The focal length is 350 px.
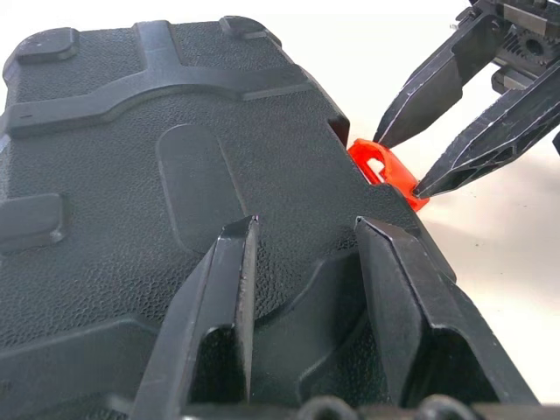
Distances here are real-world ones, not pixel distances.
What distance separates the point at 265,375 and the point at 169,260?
39mm

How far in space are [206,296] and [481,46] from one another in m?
0.16

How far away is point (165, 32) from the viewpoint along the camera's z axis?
0.17 metres

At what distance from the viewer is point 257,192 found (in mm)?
115

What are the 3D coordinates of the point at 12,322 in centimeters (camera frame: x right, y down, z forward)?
(-6.5, 2.7, 8.3)

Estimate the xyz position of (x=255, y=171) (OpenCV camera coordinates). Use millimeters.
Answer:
(-8, -14, 120)

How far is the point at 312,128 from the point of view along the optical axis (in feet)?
0.45

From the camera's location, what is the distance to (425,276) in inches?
2.52

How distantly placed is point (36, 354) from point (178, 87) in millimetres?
105

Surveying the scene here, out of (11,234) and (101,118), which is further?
(101,118)

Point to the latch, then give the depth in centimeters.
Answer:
(379,162), 15.0 centimeters

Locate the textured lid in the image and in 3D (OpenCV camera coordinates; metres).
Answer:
(175, 157), at (-0.036, -0.018, 0.118)

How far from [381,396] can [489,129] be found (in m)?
0.10

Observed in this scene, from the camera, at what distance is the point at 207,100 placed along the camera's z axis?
0.458 feet

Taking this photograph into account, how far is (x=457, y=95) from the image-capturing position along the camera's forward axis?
16.2 cm

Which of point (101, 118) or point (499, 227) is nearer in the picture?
point (101, 118)

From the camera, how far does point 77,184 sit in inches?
4.26

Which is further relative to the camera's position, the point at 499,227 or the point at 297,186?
the point at 499,227

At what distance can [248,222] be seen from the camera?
0.265 feet
